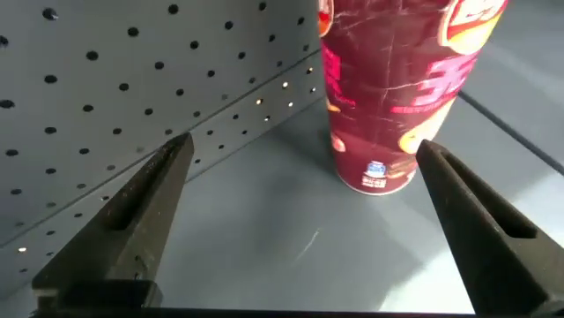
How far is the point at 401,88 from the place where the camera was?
0.381 feet

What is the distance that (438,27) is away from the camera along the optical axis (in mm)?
90

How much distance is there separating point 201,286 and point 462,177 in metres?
0.19

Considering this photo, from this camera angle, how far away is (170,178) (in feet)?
0.33

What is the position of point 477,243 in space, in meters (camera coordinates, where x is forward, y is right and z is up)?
(0.085, 0.057, -0.024)

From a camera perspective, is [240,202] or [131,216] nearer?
[131,216]

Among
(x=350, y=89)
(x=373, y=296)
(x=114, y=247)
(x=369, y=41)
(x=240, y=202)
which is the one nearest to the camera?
(x=114, y=247)

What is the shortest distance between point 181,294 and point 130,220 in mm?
158

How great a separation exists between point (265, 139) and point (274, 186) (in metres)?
0.05

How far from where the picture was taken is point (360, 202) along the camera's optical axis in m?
0.22

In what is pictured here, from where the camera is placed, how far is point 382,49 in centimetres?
10.0

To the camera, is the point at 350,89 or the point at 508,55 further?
the point at 508,55

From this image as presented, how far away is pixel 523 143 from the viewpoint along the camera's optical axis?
220 mm

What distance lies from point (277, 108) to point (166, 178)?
0.523ft

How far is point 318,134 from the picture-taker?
255 millimetres

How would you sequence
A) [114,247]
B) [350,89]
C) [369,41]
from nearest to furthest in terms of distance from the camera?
[114,247] → [369,41] → [350,89]

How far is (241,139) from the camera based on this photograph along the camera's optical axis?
0.25 meters

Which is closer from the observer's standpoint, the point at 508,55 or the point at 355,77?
the point at 355,77

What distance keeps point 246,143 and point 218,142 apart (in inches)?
1.11

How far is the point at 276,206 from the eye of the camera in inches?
9.16

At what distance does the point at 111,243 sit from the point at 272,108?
185mm

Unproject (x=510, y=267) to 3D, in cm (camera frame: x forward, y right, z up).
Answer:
(7.2, 5.7, -2.6)

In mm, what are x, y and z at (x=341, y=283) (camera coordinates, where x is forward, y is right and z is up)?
(199, 41, -84)
